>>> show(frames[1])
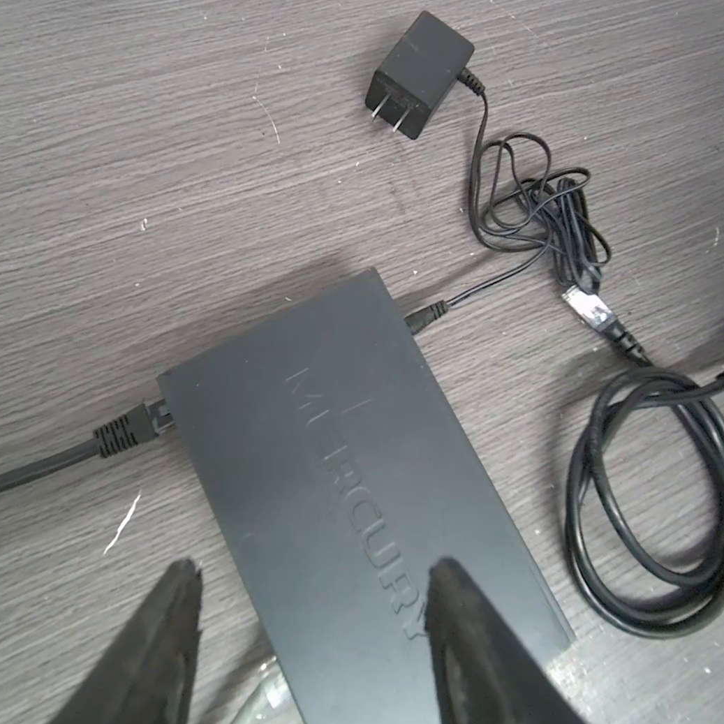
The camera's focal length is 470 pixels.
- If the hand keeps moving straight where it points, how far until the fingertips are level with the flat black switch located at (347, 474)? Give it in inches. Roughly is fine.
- 3 inches
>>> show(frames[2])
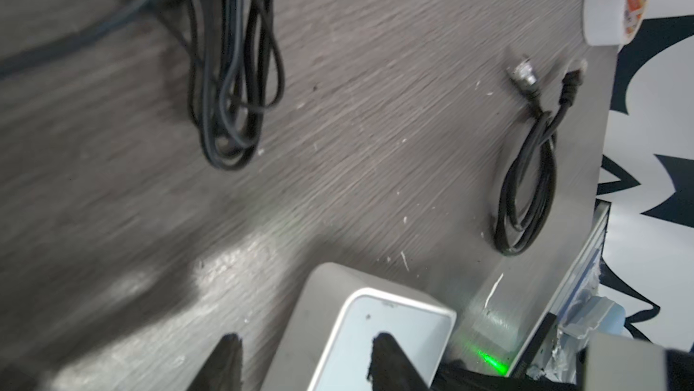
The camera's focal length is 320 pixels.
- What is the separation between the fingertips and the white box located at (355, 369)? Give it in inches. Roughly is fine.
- 2 inches
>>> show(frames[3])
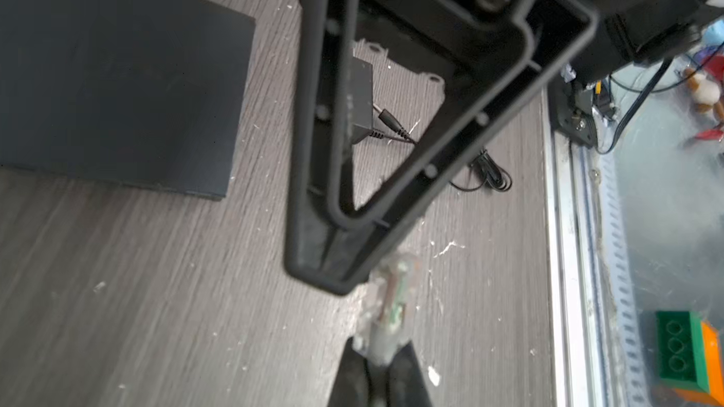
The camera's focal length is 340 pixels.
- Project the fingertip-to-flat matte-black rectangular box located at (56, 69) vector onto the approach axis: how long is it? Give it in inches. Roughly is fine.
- 3 inches
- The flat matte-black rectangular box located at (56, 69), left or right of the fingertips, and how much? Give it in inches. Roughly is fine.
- left 5 inches
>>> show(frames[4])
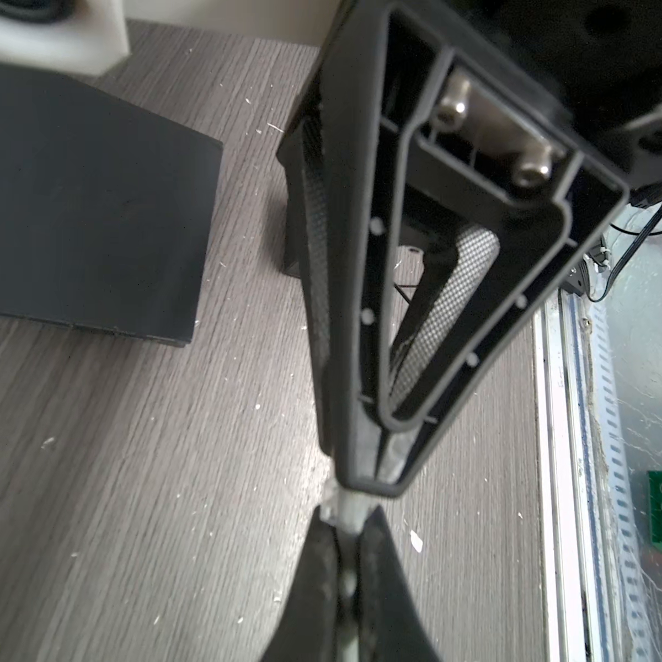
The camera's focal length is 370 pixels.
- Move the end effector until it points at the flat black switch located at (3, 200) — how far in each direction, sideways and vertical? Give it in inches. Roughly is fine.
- left 5 inches, then up 2 inches
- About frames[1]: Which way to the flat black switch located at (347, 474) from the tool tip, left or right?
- right
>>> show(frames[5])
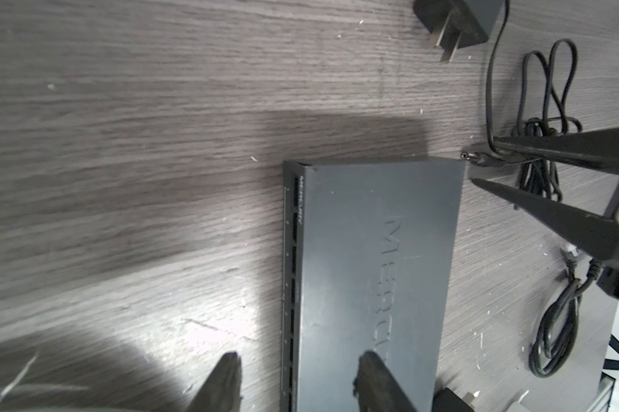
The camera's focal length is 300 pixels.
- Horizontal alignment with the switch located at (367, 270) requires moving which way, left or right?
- right
